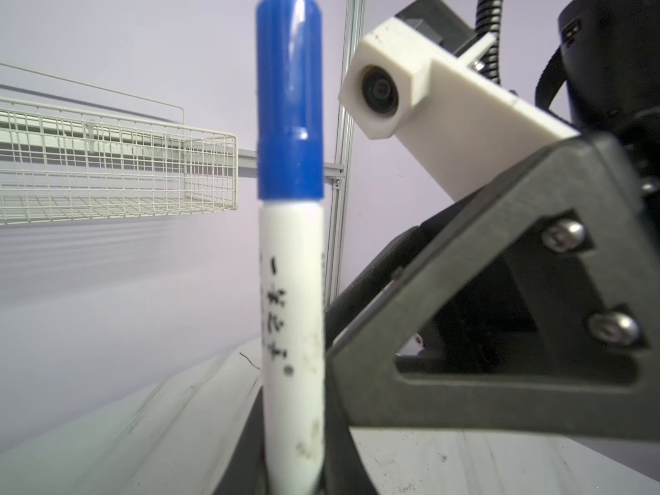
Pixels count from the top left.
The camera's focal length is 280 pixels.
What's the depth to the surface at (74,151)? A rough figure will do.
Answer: Around 30 cm
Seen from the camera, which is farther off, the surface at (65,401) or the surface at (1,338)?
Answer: The surface at (65,401)
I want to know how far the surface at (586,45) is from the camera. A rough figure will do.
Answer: Around 13 cm
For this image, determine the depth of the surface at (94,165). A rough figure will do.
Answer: Around 33 cm
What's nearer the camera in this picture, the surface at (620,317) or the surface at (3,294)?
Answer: The surface at (620,317)
